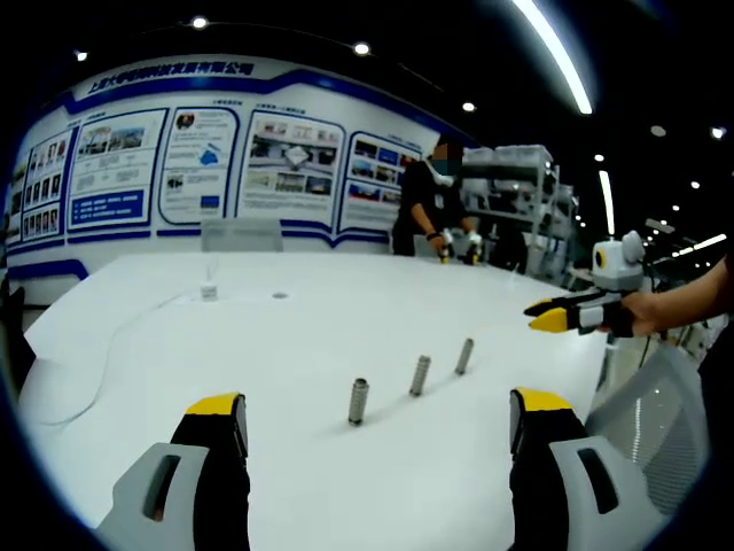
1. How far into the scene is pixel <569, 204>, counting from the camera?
About 245 centimetres from the camera.
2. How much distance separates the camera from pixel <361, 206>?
It's roughly 249 centimetres from the lens.
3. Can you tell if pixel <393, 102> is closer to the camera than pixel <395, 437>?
no
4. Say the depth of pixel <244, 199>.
184 centimetres, roughly.
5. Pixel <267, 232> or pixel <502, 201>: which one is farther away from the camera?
Pixel <502, 201> is more distant.
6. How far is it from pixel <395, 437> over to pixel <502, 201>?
That's roughly 258 centimetres.
